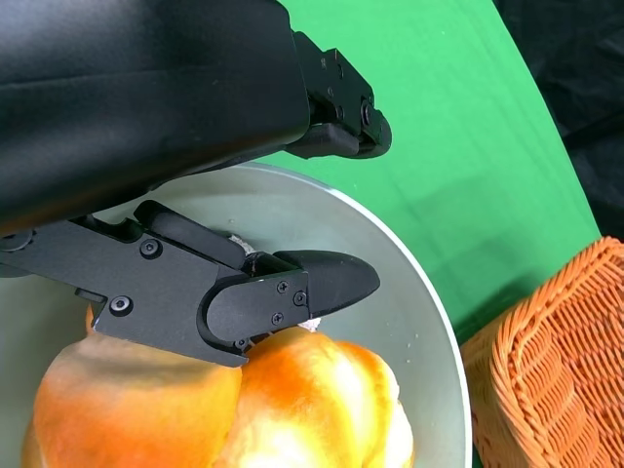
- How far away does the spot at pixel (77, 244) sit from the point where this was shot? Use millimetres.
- Approx. 82 mm
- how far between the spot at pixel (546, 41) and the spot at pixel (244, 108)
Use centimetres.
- Approx. 79.2 cm
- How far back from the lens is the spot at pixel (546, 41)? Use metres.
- Approx. 0.672 m
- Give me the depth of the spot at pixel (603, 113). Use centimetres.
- Approx. 64.7 cm
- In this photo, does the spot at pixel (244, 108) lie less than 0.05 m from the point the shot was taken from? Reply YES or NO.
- NO
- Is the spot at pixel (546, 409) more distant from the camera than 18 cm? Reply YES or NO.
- YES
